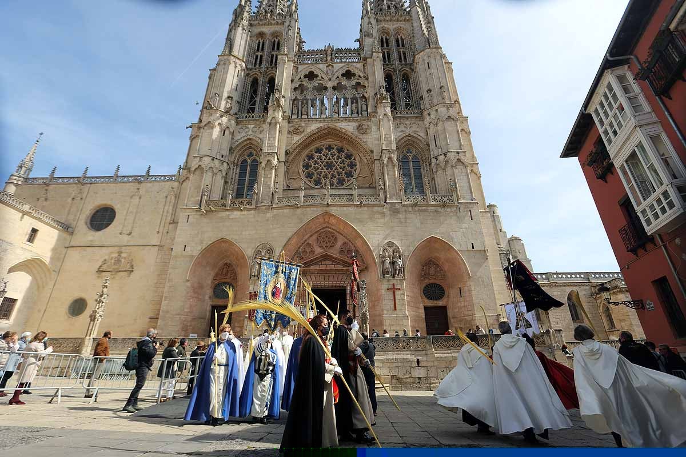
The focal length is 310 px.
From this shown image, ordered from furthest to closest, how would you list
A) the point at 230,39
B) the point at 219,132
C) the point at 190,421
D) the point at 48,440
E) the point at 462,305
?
the point at 230,39 > the point at 219,132 > the point at 462,305 > the point at 190,421 > the point at 48,440

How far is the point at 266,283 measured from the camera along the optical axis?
10891 mm

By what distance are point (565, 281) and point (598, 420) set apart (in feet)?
71.9

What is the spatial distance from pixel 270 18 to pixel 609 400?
102ft

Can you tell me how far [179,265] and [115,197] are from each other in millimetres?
7975

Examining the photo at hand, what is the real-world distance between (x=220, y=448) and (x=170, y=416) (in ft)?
8.90

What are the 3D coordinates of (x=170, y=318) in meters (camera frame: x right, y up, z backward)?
(-7.69, -4.02, -13.75)

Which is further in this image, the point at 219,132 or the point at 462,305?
the point at 219,132

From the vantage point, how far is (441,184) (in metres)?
17.0

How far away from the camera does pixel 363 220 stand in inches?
603

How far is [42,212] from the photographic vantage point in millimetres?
16828

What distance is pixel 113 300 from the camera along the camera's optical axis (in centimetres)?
1573

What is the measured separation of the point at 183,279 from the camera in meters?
14.5

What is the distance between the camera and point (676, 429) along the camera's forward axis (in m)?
3.12

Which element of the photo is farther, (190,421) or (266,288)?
(266,288)

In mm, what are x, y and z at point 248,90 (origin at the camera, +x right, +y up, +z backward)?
(-6922, 10101, -22547)

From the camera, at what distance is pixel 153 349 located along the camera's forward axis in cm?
557

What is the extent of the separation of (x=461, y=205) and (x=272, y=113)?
12.3m

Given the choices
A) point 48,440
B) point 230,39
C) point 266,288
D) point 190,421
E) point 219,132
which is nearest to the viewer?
point 48,440

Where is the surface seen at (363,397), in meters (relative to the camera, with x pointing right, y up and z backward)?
(0.24, -1.98, -3.61)

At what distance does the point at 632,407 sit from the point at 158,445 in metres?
4.96

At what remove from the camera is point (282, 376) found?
20.1 feet

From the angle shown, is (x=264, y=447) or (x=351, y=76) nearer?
(x=264, y=447)
